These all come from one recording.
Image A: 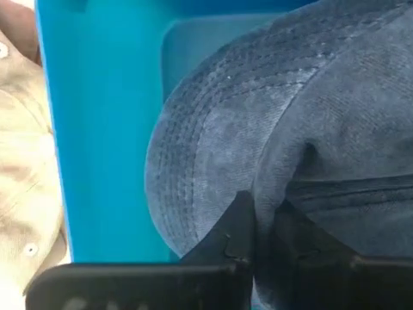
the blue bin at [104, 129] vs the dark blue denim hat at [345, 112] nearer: the dark blue denim hat
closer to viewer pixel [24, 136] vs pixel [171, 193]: pixel [171, 193]
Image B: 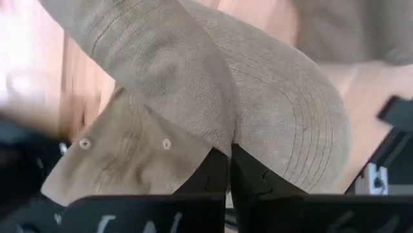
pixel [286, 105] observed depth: 113 millimeters
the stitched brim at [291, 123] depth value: 115 millimeters
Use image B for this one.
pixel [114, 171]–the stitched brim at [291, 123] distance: 115 millimeters
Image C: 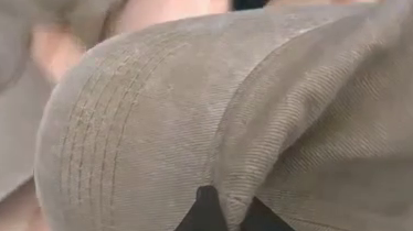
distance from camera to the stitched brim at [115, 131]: 128 millimeters
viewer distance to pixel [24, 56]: 343 millimeters
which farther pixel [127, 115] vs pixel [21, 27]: pixel [21, 27]
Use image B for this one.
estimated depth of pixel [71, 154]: 135 millimeters
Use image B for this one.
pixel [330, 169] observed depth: 122 millimeters
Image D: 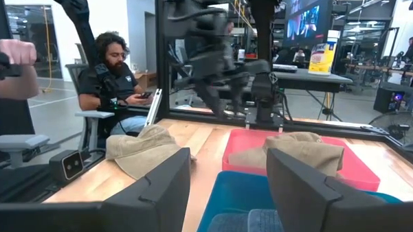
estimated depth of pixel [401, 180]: 488 millimeters
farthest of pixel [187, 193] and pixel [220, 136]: pixel [220, 136]
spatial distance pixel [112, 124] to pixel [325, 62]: 1042 millimeters
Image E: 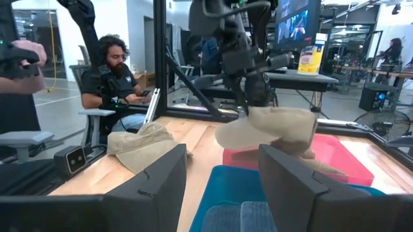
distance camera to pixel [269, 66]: 389 millimeters
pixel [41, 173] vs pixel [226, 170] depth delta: 74 millimeters
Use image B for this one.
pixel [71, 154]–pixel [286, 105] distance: 137 millimeters
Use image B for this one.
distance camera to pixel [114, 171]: 138 millimeters
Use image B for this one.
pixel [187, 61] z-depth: 104 millimeters
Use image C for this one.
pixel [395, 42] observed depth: 126 millimeters
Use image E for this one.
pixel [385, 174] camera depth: 494 millimeters
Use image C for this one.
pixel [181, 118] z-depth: 120 millimeters
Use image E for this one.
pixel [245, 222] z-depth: 267 millimeters
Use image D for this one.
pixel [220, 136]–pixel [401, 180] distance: 453 millimeters
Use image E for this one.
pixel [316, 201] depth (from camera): 60 millimeters
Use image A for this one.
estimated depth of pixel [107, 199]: 143 millimeters
